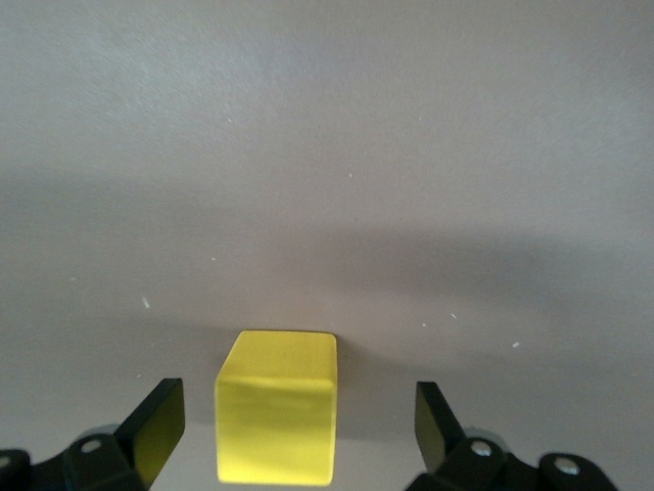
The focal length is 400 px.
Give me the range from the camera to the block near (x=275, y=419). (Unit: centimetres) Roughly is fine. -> 16 cm
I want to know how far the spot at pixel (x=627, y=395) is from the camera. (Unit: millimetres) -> 207 mm
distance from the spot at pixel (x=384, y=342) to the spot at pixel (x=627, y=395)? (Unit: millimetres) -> 132 mm
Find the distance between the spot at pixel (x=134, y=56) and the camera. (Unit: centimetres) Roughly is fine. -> 18 cm
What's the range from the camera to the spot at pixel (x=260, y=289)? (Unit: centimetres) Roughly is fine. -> 20 cm
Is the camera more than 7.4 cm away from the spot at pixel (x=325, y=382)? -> Yep
